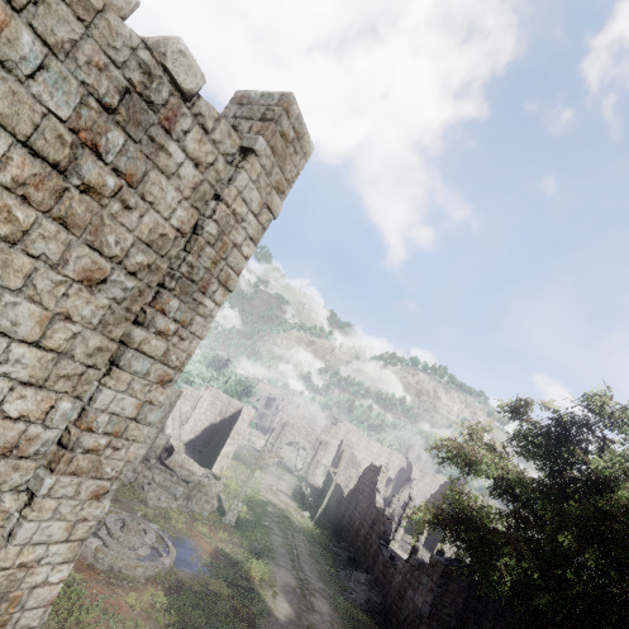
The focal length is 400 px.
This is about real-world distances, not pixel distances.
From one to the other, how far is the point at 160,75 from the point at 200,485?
21.7 m

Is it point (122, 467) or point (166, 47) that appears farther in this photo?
point (122, 467)

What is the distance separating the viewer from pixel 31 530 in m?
5.27

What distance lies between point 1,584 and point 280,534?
76.3 ft

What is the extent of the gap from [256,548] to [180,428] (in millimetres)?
18670

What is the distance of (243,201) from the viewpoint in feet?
22.4

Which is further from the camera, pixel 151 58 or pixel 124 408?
pixel 124 408

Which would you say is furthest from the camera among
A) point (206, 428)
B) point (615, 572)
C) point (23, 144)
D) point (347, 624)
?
point (206, 428)

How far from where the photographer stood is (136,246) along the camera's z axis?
5.67 m

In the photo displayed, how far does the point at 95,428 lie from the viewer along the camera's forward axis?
5716mm

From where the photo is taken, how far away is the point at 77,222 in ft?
16.0

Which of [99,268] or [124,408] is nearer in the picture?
[99,268]

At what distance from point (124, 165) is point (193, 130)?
4.03 ft

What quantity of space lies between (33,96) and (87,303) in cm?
243

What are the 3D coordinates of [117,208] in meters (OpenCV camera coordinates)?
(-2.62, -1.40, 5.25)

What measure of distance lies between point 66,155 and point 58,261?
124 cm

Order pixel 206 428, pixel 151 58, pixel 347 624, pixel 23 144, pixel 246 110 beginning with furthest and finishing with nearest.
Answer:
pixel 206 428 > pixel 347 624 > pixel 246 110 > pixel 151 58 > pixel 23 144

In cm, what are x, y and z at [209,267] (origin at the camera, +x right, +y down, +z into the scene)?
(-176, -77, 665)

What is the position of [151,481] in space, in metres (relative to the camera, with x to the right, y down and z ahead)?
(-9.17, 9.34, 21.92)

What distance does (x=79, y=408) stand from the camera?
5663mm

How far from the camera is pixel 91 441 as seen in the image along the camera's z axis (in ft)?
18.8

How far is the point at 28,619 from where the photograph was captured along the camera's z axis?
18.5 feet

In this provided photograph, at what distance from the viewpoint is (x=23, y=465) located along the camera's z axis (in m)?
5.21
